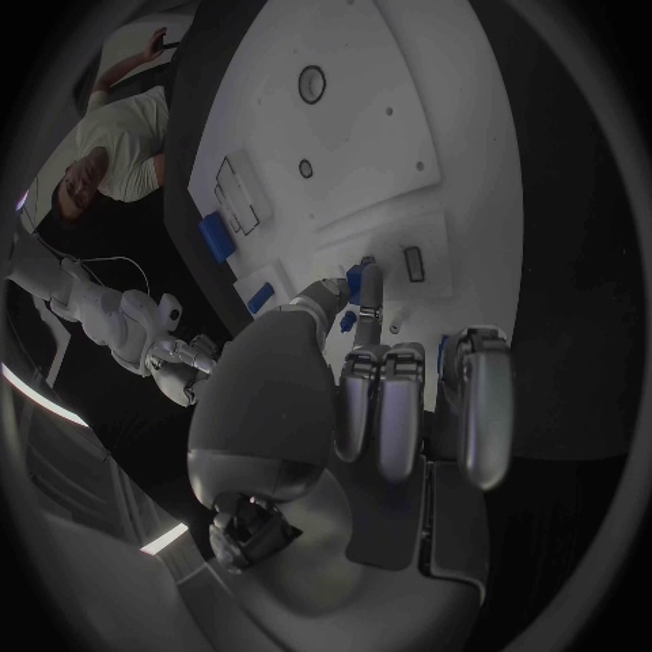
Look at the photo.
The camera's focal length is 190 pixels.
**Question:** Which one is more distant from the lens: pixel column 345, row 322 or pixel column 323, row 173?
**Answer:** Pixel column 345, row 322.

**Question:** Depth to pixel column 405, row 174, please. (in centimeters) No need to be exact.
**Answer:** 9 cm.

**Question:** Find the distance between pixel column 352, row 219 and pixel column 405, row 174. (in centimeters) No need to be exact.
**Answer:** 5 cm.

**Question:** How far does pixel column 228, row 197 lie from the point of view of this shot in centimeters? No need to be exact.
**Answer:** 17 cm.

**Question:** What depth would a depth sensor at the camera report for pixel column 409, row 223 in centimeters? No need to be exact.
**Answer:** 11 cm.

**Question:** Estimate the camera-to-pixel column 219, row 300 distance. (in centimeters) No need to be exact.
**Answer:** 47 cm.

